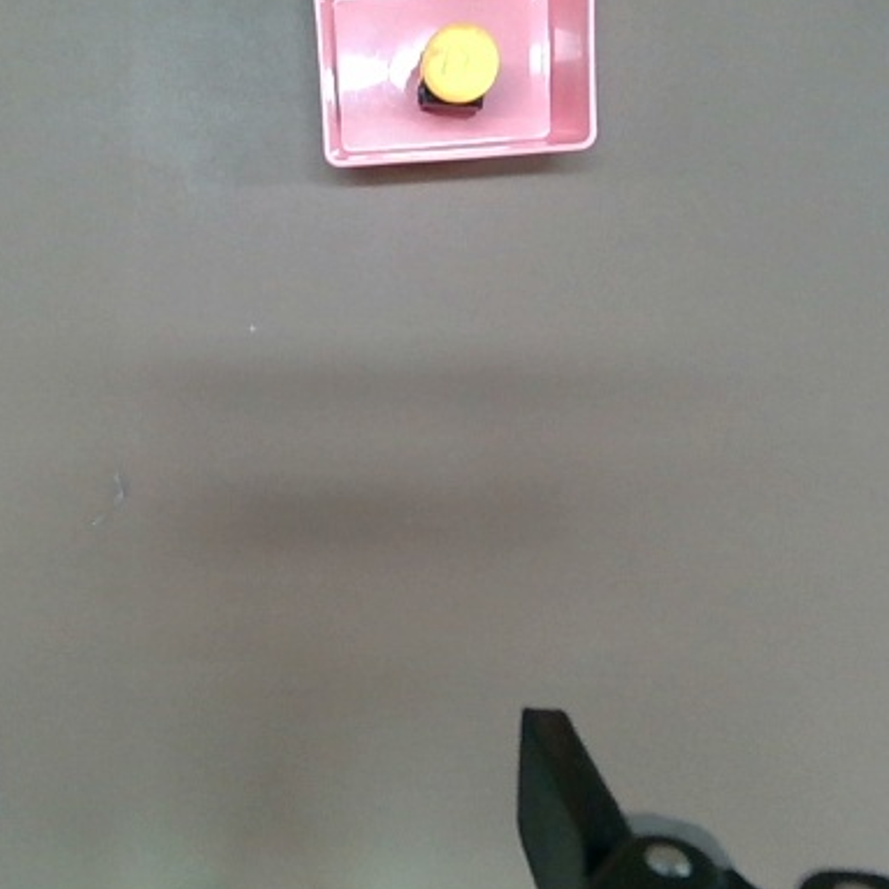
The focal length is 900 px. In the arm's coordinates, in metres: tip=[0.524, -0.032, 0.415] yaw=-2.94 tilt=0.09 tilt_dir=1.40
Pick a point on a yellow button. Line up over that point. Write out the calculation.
Yellow button: pixel (460, 63)
Going straight down, the gripper lands at: (321, 369)
Gap right in the image ≈ 0.076 m
Gap up in the image ≈ 0.171 m
Image right, in the arm's axes = (cos(yaw), sin(yaw)) = (cos(-2.94), sin(-2.94)) = (-0.980, -0.200)
Image up, in the arm's axes = (-sin(yaw), cos(yaw)) = (0.200, -0.980)
Move = gap right · image right + gap up · image up = 0.076 · (-0.980, -0.200) + 0.171 · (0.200, -0.980) = (-0.040, -0.183) m
New position = tip + move = (0.524, -0.032) + (-0.040, -0.183) = (0.484, -0.215) m
Distance to move = √((-0.040)² + (-0.183)²) = 0.187 m
Already lined up (within 0.02 m)? 0.187 ≥ 0.02, so no
